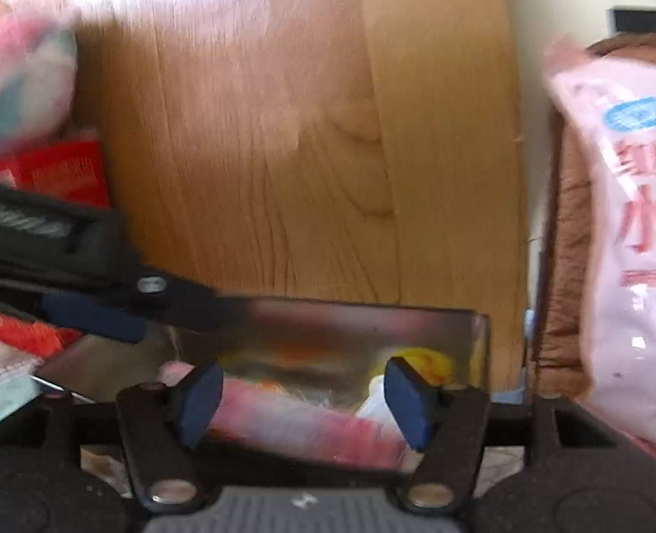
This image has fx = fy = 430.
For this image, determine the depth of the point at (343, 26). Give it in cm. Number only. 24.9
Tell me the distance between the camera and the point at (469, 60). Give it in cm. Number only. 22.8
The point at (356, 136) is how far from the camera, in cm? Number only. 28.0
